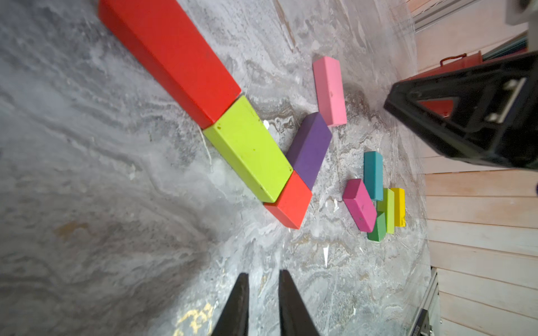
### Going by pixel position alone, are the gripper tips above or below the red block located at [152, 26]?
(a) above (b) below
b

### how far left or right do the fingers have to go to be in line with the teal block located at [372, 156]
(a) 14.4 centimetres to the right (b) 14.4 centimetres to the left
a

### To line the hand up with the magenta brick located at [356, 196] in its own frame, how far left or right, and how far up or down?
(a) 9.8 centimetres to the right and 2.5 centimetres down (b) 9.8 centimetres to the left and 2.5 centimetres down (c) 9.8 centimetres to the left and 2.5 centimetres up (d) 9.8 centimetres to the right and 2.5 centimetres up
a

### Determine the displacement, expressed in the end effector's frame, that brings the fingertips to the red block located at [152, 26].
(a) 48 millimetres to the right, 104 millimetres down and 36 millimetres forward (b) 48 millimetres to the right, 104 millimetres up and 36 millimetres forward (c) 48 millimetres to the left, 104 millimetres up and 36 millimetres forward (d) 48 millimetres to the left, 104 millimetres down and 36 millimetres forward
c

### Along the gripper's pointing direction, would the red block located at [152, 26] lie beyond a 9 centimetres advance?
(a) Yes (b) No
b

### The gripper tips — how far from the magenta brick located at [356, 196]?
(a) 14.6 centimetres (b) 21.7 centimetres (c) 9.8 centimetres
a

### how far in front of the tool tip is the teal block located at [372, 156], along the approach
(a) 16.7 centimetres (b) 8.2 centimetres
a

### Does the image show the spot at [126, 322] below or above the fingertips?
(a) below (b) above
a

